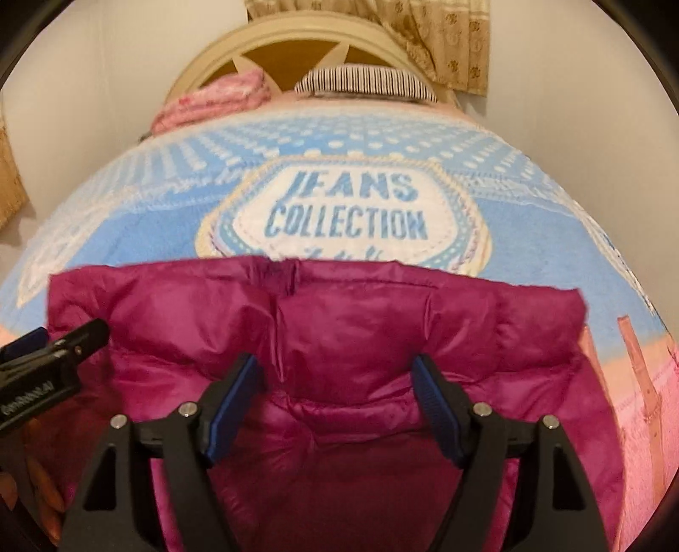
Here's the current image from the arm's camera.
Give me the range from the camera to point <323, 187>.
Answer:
32.1 centimeters
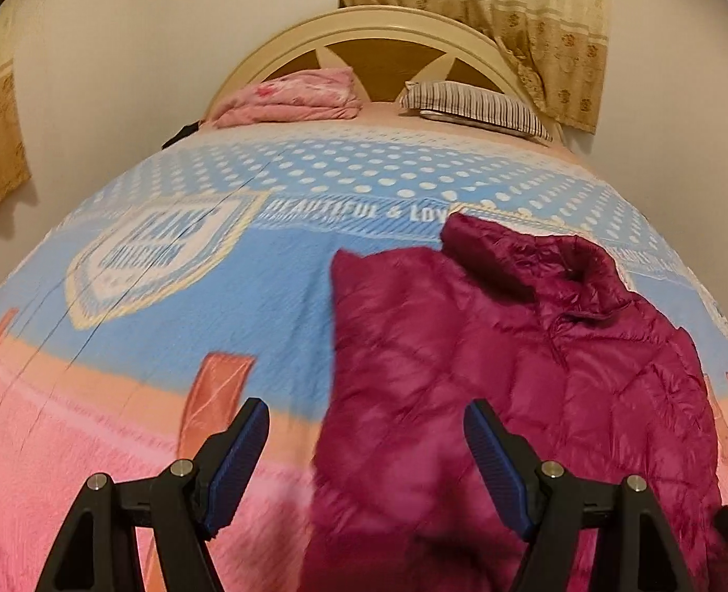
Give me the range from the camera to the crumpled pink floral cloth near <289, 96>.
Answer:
103.2 centimeters
